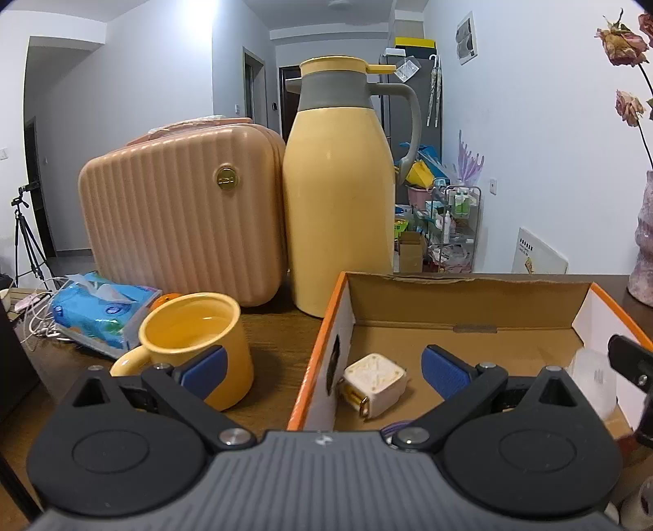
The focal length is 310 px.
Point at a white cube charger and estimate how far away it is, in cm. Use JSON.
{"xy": [374, 386], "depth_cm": 22.7}
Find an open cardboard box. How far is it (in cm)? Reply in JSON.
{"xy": [465, 292], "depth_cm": 32.0}
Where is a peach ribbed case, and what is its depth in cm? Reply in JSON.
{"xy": [183, 213], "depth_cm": 33.6}
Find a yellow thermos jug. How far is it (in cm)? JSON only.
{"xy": [336, 196], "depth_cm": 32.4}
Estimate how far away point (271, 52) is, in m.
3.546
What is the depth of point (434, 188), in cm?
205.6
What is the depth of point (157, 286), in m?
0.382
